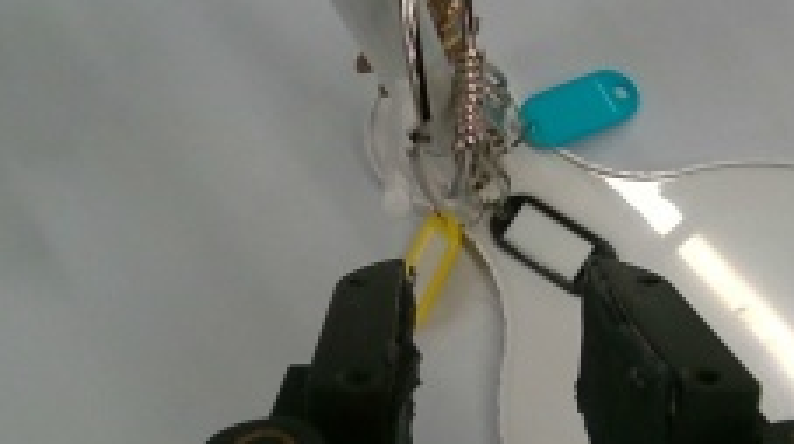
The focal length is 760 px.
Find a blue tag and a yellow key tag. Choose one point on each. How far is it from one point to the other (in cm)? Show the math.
Blue tag: at (589, 103), depth ≈ 27.1 cm
Yellow key tag: at (442, 225), depth ≈ 28.2 cm
Gap in the image plane ≈ 6.7 cm
Depth gap = 28.2 - 27.1 = 1.1 cm
Distance = sqrt(gap in the image plane^2 + depth gap^2) = sqrt(6.7^2 + 1.1^2) = 6.8 cm
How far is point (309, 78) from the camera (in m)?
0.30
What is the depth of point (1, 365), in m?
0.31
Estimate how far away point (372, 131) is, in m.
0.29
